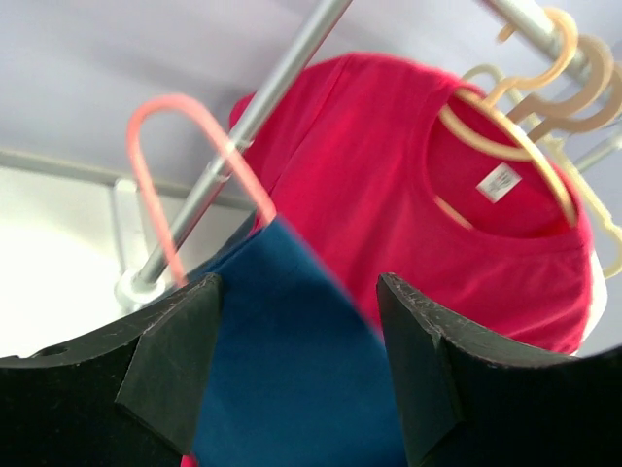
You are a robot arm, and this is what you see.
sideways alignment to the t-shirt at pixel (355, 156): right 5.3cm
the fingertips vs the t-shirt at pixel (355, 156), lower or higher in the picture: lower
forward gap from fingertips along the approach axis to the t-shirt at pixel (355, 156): 25.6cm
